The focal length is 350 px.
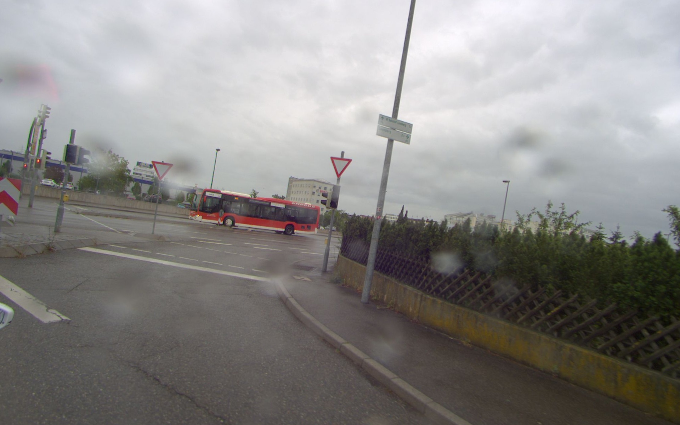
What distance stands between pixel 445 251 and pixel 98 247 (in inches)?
363

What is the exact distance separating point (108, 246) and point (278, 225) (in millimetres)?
23021

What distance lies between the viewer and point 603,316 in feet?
13.0

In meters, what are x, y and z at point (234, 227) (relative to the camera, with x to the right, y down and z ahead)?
(-8.80, 0.43, 28.76)

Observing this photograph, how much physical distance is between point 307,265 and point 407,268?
727 centimetres

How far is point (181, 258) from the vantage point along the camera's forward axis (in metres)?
10.3

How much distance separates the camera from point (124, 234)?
1415cm

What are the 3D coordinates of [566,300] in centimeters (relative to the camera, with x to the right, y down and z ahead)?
(296, 99, 459)

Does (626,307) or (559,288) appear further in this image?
(559,288)

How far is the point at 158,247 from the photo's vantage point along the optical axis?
11.9 metres

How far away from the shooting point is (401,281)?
23.1 feet

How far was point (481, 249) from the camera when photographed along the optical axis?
551cm

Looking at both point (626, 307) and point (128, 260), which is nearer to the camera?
point (626, 307)

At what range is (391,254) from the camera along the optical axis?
7588 mm

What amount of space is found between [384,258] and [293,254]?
11.3 m

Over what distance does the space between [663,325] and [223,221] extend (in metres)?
29.5

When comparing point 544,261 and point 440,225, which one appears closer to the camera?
point 544,261

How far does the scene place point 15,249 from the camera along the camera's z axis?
695 cm

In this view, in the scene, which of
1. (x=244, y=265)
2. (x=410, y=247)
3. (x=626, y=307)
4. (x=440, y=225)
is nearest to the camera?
(x=626, y=307)

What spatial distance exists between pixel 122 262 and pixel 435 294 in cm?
695

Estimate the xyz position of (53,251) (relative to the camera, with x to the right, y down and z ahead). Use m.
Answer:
(-6.41, 0.63, 7.77)

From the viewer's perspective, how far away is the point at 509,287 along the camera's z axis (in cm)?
502

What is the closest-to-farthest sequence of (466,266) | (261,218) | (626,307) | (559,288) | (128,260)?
1. (626,307)
2. (559,288)
3. (466,266)
4. (128,260)
5. (261,218)
